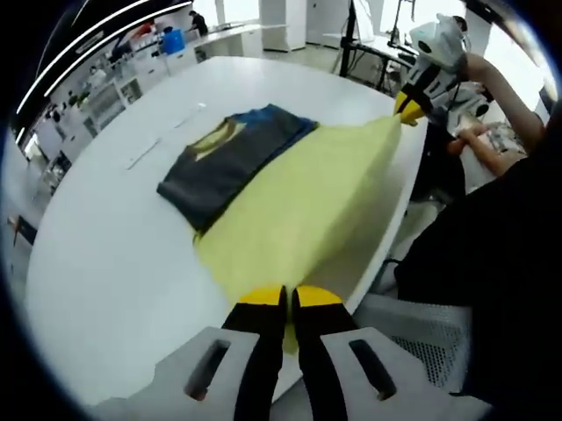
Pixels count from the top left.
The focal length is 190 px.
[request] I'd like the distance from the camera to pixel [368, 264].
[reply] roughly 243 mm
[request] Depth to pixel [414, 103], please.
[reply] roughly 207 mm
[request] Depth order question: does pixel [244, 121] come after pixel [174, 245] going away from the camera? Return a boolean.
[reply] true
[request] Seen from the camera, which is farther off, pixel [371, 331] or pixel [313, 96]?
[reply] pixel [313, 96]
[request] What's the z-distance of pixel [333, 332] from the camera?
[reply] roughly 65 mm
